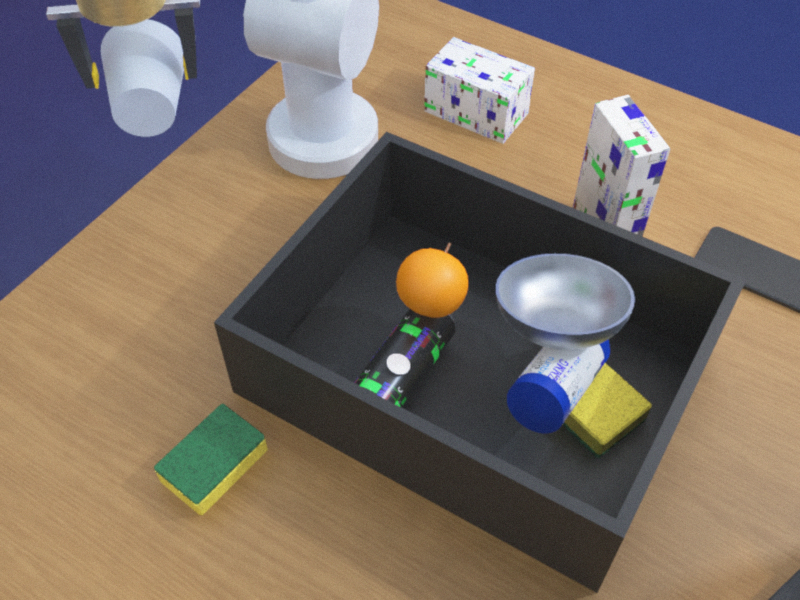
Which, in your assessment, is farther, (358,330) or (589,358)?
(358,330)

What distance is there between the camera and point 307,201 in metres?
1.083

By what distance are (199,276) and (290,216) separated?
13.2 centimetres

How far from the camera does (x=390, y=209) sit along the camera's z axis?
105.6cm

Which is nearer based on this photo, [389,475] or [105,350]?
[389,475]

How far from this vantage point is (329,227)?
0.930 m

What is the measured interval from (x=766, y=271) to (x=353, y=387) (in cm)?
51.2

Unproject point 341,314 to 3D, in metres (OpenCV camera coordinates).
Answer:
(-0.063, 0.016, 0.976)

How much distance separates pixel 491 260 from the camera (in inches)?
40.26

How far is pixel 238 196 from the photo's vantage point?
1089mm

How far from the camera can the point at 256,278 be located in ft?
2.810

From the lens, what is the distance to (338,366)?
93.5cm

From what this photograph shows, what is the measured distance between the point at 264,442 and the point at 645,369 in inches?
15.50

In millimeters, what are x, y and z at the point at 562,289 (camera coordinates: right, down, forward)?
(159, -10, 888)

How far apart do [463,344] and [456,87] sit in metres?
0.353

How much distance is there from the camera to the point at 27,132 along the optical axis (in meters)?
2.286

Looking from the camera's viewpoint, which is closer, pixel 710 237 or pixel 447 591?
pixel 447 591
